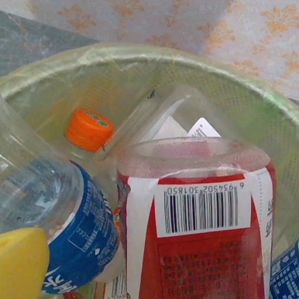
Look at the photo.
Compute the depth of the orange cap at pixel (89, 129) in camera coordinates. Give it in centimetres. 20.9 cm
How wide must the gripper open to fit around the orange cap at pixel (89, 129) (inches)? 1.2 in
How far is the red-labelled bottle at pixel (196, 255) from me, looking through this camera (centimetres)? 10.5 cm
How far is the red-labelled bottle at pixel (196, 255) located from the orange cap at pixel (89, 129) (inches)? 5.2 in
